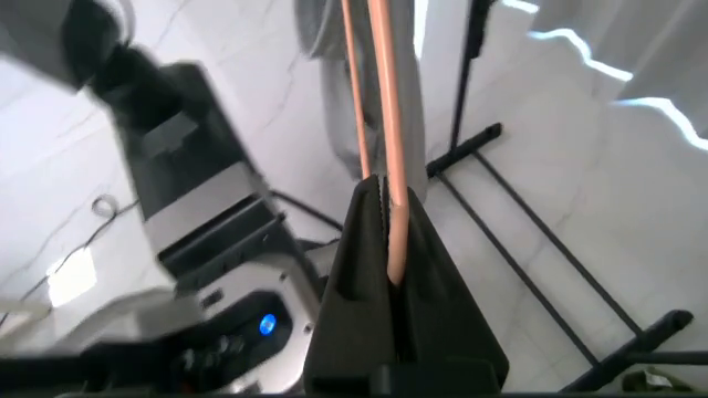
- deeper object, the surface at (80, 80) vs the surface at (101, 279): surface at (101, 279)
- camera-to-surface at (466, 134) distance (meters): 1.2
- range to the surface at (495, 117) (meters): 1.3
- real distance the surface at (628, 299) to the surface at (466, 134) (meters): 0.7
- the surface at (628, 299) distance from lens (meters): 1.0
